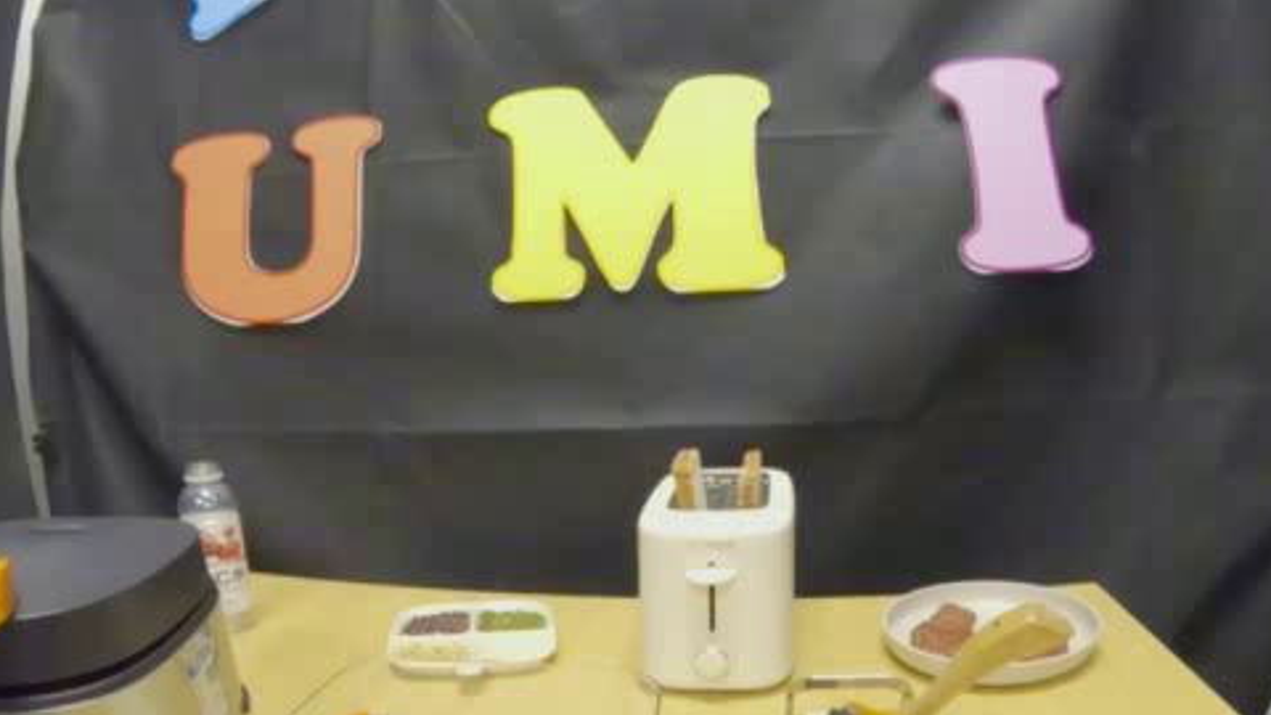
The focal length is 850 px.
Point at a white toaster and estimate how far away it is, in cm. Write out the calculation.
Position in the image: (716, 554)
Opposite edges: (639, 579), (793, 579)
Apparent size = 793 - 639 = 154 px
Actual size ≈ 12.4 cm
Depth = focal length · actual size / apparent size = 850 · 12.4 / 154 = 68.4 cm
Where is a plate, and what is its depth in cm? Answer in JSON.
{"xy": [986, 594], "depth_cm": 78.5}
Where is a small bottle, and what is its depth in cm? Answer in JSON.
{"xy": [210, 507], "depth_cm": 79.9}
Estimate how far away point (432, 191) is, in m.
1.053
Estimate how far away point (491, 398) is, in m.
1.053
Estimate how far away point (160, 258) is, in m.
1.109
